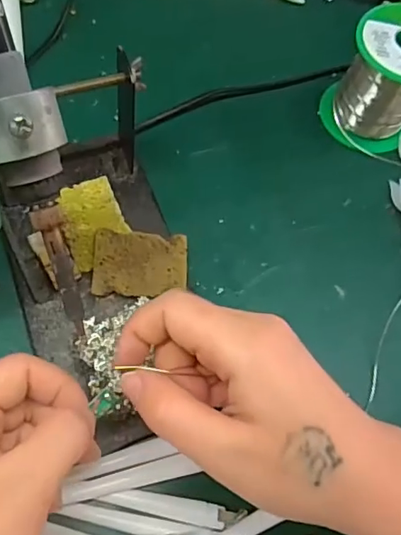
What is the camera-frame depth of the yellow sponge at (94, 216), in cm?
32.0
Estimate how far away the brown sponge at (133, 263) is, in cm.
30.7
